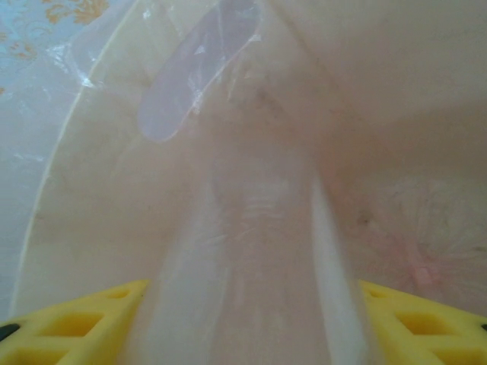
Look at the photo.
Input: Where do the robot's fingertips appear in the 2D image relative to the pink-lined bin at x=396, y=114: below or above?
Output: below
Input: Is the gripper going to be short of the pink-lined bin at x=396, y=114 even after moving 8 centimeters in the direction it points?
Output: yes
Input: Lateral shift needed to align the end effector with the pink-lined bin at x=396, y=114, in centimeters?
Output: right: 11.5 centimeters
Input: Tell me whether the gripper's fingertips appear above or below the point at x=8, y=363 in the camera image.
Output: above
